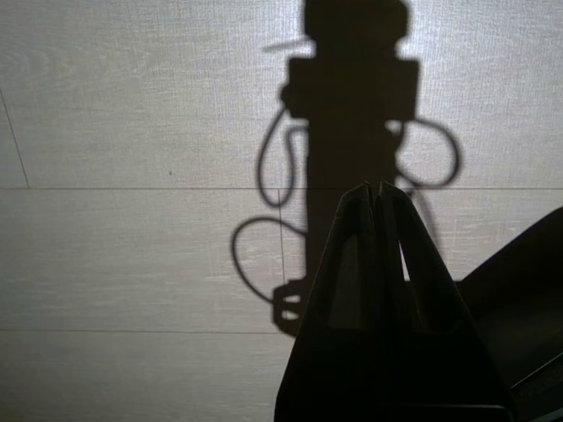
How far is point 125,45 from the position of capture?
460 millimetres

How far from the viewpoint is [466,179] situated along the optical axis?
0.460 m

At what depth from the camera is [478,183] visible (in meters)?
0.459

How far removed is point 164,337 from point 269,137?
303 mm

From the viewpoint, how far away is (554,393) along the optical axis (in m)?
0.298

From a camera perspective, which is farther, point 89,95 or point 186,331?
point 186,331

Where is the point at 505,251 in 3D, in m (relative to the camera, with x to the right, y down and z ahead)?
(0.258, 0.046, 0.482)

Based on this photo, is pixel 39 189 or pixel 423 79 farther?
pixel 39 189

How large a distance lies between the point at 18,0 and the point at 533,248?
1.953ft

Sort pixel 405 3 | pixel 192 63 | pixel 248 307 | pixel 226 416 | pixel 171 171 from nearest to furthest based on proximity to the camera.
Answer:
1. pixel 405 3
2. pixel 192 63
3. pixel 171 171
4. pixel 248 307
5. pixel 226 416

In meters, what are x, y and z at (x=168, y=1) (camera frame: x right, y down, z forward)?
(-0.106, -0.200, 0.438)

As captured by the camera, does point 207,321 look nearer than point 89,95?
No

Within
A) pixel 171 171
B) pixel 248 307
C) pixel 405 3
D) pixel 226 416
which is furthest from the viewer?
pixel 226 416

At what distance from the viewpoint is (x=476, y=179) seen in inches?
18.04

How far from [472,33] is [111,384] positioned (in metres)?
0.629

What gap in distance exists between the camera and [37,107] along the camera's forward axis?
0.499 m

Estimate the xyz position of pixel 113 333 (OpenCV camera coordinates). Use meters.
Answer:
(-0.216, 0.159, 0.602)

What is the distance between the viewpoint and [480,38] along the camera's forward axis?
408 mm

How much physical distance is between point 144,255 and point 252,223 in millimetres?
140

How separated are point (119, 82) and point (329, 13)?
0.224 metres

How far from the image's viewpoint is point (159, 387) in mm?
628

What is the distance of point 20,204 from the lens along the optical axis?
1.800 ft

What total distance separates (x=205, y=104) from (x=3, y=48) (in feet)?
0.685
